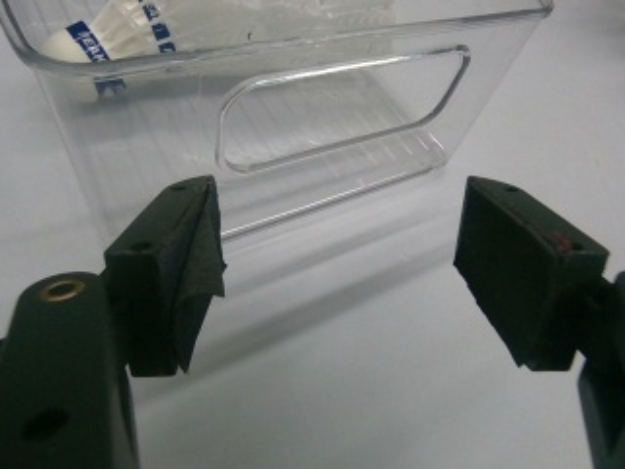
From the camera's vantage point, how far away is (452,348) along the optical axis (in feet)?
0.50

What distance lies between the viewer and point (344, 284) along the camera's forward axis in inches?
6.18

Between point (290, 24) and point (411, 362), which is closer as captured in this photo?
point (411, 362)

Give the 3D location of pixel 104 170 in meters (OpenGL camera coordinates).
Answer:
(-0.049, 0.015, -0.101)

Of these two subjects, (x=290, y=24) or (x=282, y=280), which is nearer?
(x=282, y=280)

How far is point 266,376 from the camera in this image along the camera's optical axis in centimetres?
13.3

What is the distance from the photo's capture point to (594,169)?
0.23 m

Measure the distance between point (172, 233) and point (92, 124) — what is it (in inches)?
1.28

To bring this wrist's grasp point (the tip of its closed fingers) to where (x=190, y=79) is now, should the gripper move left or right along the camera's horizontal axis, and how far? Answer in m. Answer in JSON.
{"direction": "left", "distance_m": 0.032}

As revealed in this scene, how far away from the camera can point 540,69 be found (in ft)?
0.91

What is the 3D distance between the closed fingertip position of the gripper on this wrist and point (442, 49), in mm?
64

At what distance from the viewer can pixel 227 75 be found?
0.09 metres

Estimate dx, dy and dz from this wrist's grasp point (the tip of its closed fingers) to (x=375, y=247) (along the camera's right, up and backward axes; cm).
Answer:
(1.9, -1.0, -6.2)

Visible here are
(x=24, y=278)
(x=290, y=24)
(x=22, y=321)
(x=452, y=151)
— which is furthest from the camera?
(x=290, y=24)

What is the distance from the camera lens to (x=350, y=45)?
0.10 metres

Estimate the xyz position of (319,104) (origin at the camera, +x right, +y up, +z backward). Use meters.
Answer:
(0.003, 0.064, -0.209)

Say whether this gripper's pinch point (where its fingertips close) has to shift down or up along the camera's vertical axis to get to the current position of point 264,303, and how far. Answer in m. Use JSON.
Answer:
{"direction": "down", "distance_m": 0.028}

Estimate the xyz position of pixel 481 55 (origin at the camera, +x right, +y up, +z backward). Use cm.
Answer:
(5.7, 6.0, -14.1)

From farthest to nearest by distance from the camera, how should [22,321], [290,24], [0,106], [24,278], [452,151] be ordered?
[290,24], [452,151], [0,106], [24,278], [22,321]

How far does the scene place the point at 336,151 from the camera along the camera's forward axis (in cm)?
19.3

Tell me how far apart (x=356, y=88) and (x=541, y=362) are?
6.85 inches

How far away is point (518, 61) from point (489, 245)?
9.24 inches

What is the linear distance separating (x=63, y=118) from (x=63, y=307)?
4.1 cm

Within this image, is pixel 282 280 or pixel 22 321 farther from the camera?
pixel 282 280

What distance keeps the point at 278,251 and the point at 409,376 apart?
0.06 metres

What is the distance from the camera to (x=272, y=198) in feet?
0.56
